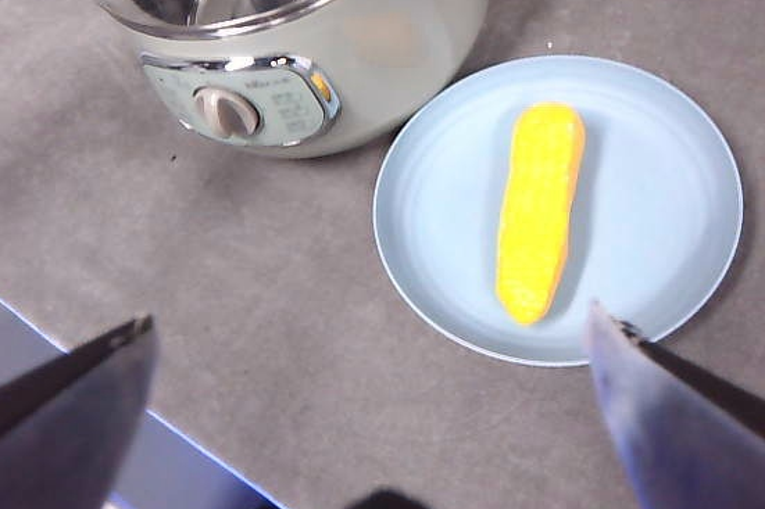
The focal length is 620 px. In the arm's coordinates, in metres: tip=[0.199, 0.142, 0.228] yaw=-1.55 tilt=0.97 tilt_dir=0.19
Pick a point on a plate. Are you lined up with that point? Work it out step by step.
Plate: pixel (672, 144)
Going straight down, the gripper lands at: (474, 496)
Error right in the image ≈ 0.132 m
Error up in the image ≈ 0.182 m
Image right, in the arm's axes = (cos(yaw), sin(yaw)) = (cos(-1.55), sin(-1.55)) = (0.021, -1.000)
Image up, in the arm's axes = (-sin(yaw), cos(yaw)) = (1.000, 0.021)
Move = error right · image right + error up · image up = 0.132 · (0.021, -1.000) + 0.182 · (1.000, 0.021) = (0.185, -0.128) m
Goal = tip + move = (0.199, 0.142) + (0.185, -0.128) = (0.384, 0.014) m
Length of the move = √(0.185² + (-0.128)²) = 0.225 m
Lined up (within 0.02 m)? 0.225 ≥ 0.02, so no
